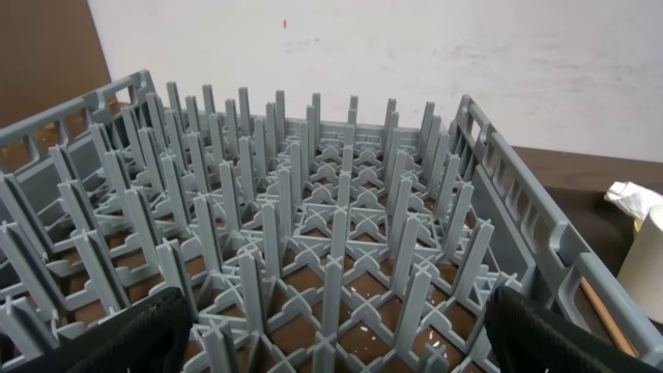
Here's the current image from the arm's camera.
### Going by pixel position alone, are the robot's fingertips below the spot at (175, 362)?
no

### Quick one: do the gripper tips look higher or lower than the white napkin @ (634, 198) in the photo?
lower

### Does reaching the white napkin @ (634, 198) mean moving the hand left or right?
right

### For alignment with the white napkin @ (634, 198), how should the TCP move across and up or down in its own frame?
right: 34 centimetres, down: 10 centimetres

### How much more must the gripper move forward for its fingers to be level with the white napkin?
~26 centimetres

